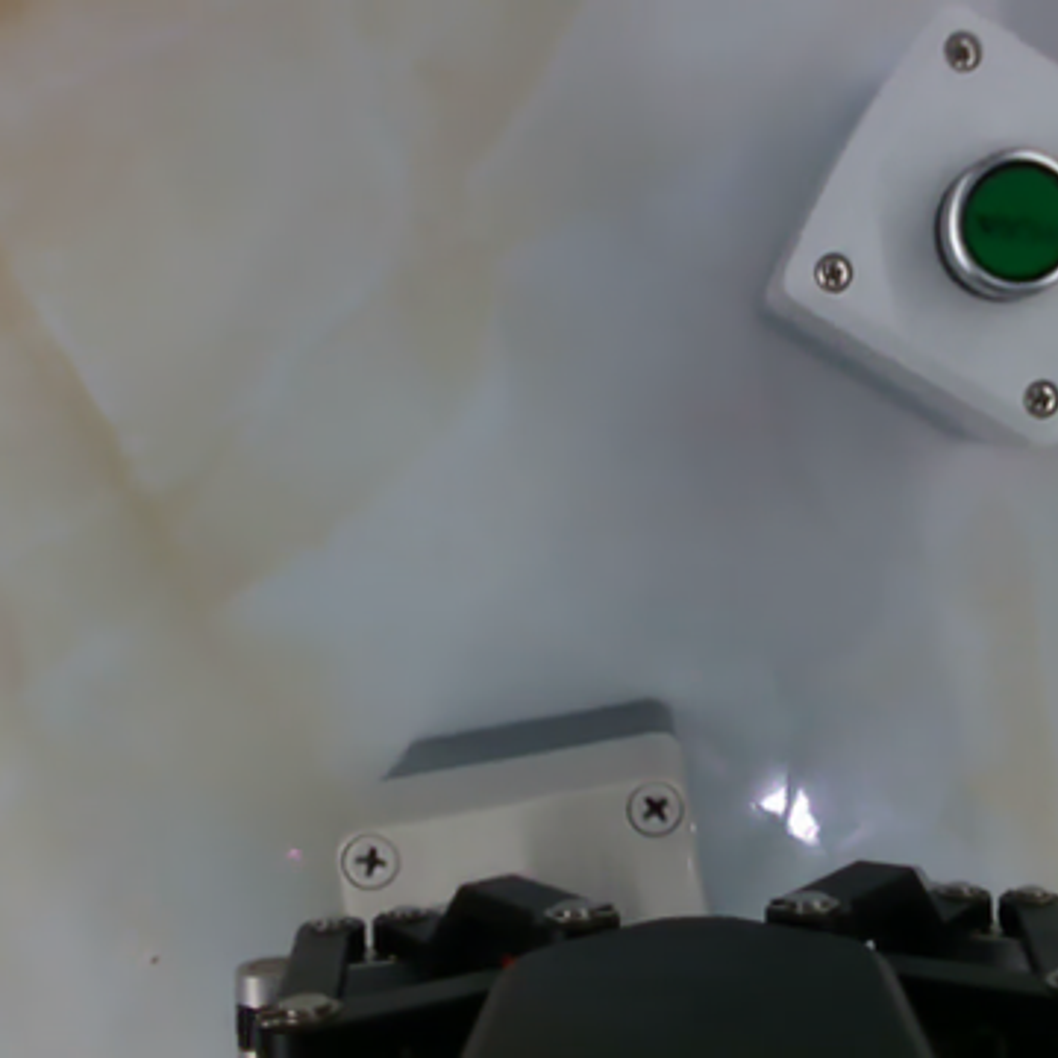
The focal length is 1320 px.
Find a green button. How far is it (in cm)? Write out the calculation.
Location: (1021, 224)
Endpoints: (994, 275), (1048, 168)
Apparent size = √((1048 - 994)² + (275 - 168)²) = 120 px
Physical size ≈ 2.4 cm
Depth = focal length × physical size / apparent size = 1320 × 2.4 / 120 = 26.4 cm
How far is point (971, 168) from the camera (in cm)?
27.4
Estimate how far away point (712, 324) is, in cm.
35.5
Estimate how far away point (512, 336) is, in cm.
35.3
